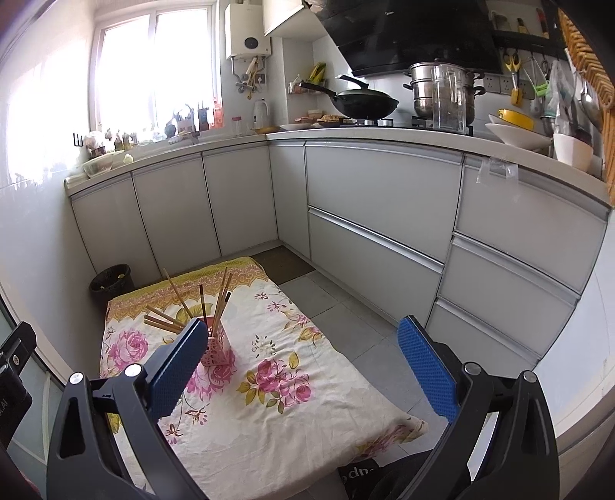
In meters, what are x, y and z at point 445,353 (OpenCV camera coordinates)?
(0.060, 0.042, 0.081)

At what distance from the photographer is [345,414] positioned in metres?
0.370

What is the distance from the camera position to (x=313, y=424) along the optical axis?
0.358 meters

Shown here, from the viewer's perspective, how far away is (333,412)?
378mm

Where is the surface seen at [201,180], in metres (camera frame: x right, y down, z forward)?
(-0.559, -0.403, 1.175)

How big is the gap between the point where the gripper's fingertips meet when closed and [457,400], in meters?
0.090

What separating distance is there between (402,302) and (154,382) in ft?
2.865

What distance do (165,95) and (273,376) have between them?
6.539 ft

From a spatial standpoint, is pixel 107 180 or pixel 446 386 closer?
pixel 446 386

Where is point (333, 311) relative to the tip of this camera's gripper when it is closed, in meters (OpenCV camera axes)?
(0.139, 0.229, 0.956)

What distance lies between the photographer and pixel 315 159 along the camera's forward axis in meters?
0.985

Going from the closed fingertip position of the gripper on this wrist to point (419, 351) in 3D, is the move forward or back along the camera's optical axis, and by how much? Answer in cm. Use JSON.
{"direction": "back", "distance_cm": 3.7}

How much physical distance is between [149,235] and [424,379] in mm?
1379

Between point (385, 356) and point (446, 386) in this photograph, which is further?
point (385, 356)

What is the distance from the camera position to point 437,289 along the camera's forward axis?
0.665 meters

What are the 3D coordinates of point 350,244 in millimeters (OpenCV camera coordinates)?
(195, -41, 985)

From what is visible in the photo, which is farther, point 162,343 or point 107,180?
point 107,180

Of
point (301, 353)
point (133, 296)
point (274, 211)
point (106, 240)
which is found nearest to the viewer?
point (301, 353)

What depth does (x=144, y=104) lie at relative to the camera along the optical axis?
4.048ft

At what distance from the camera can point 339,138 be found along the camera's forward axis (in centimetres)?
81.8

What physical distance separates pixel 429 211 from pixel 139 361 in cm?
91.1

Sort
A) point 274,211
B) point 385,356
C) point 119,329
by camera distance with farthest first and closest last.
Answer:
point 274,211 > point 385,356 > point 119,329

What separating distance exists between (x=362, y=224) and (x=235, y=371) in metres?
0.670

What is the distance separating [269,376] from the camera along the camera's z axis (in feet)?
1.532

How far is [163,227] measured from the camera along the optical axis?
114.4 centimetres

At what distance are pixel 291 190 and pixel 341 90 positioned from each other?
2.771 ft

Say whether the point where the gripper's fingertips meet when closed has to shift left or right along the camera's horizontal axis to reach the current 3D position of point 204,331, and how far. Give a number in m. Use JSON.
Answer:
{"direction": "left", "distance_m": 0.052}
